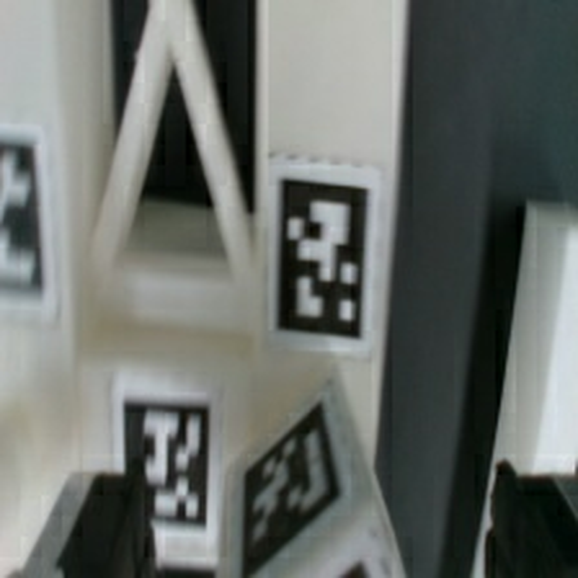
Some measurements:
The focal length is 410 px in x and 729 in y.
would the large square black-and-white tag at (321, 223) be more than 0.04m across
no

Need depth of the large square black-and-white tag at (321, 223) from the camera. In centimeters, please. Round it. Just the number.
9

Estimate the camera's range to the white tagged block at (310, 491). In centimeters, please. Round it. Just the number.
7

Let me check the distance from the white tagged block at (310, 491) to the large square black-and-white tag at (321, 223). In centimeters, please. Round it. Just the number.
3

